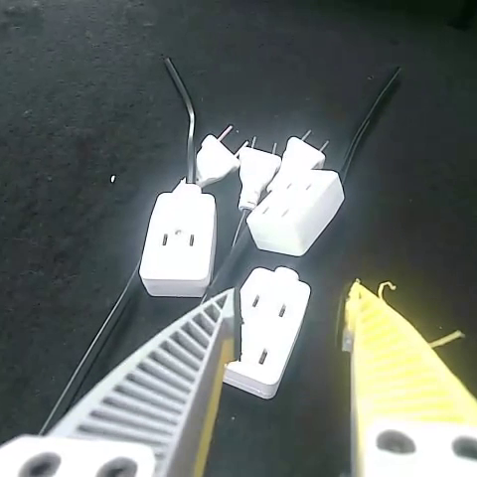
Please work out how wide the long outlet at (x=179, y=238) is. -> Close to 1.2 inches.
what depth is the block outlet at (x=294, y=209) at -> 8.2 inches or so.
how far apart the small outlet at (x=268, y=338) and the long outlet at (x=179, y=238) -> About 2.5 inches, straight-line.
